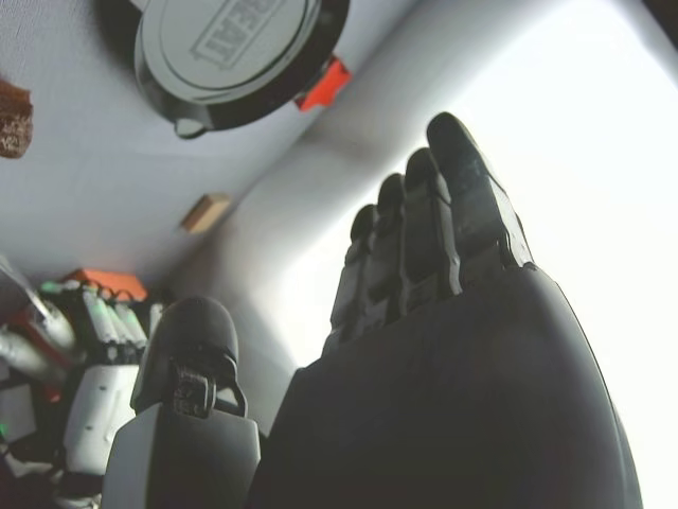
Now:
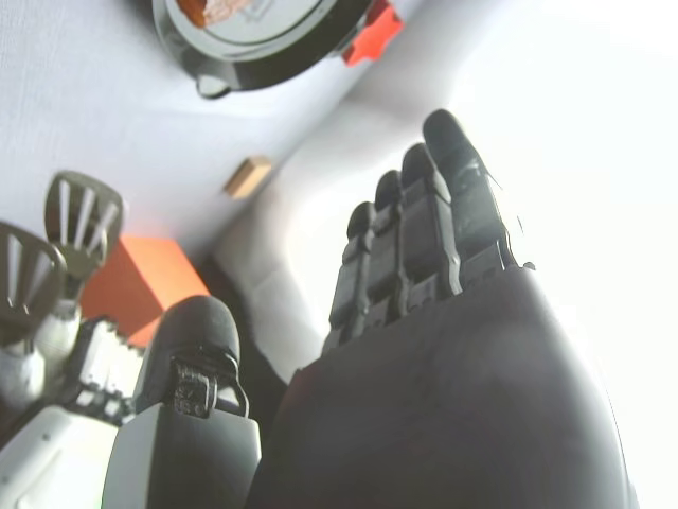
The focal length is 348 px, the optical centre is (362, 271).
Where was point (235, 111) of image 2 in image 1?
[195, 152]
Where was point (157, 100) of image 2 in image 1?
[120, 142]
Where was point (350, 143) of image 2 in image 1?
[307, 180]
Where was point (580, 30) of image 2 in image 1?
[503, 84]
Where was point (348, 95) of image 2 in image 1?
[302, 138]
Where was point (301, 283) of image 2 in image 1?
[262, 315]
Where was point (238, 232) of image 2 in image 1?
[197, 266]
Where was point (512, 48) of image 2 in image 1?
[447, 98]
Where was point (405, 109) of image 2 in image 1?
[357, 150]
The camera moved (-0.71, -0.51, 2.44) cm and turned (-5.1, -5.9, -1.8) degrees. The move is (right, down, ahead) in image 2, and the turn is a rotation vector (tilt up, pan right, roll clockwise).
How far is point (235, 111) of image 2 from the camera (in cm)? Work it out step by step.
In image 1: (195, 152)
Lens distortion: small
Corrected for the turn = (195, 152) rotated by (5.1, 5.9, 1.8) degrees = (236, 118)
Disparity in y = 118 - 111 = 7 px, too small to triangulate
Depth by eye ≈ 34.1 cm
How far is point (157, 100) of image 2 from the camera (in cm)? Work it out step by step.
In image 1: (120, 142)
Lens distortion: small
Corrected for the turn = (120, 142) rotated by (5.1, 5.9, 1.8) degrees = (166, 108)
Disparity in x = 166 - 157 = 9 px, too small to triangulate
Depth by eye ≈ 26.2 cm
